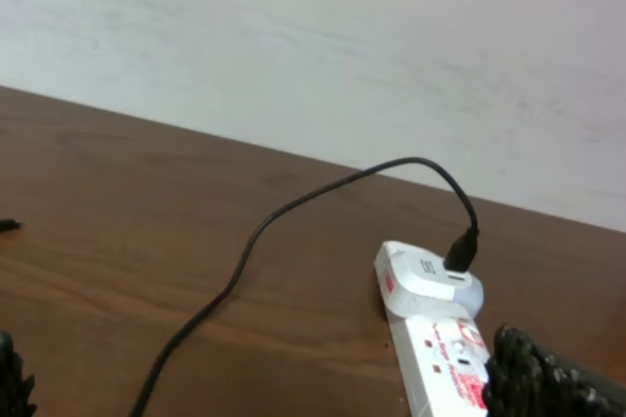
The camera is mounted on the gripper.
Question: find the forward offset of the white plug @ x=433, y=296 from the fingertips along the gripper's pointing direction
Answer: 213 millimetres.

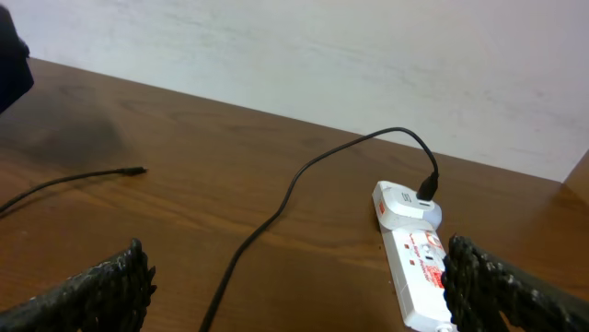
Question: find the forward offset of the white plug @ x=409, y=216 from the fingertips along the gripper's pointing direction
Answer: 213 millimetres.

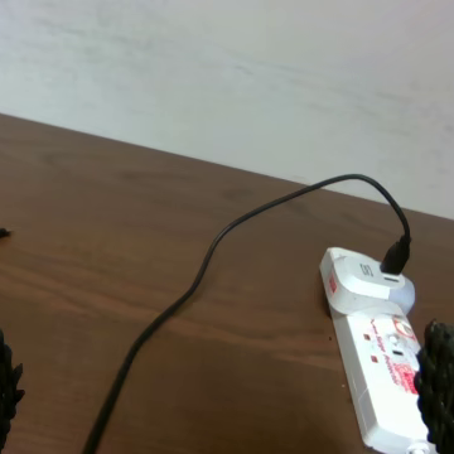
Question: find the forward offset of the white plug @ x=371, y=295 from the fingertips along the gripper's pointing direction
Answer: 213 millimetres.

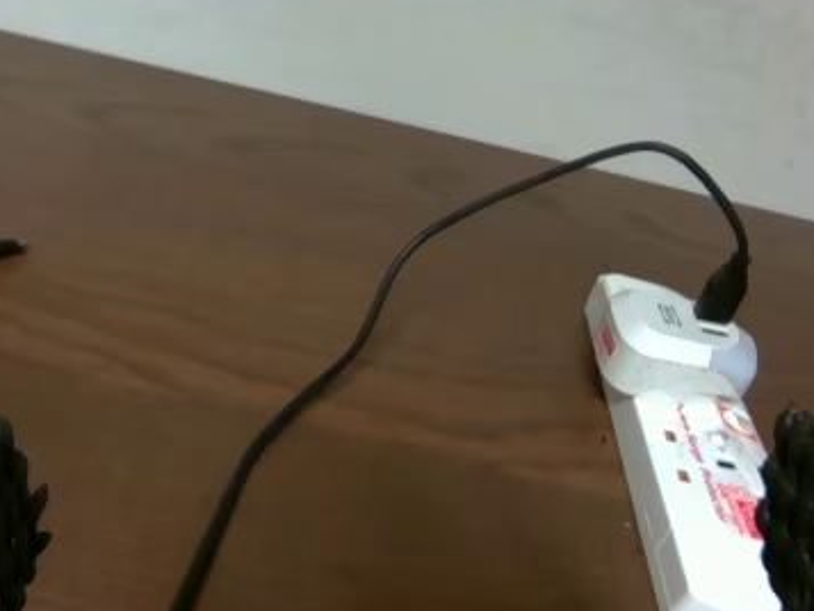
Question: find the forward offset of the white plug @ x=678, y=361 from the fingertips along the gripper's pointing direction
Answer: 213 millimetres.

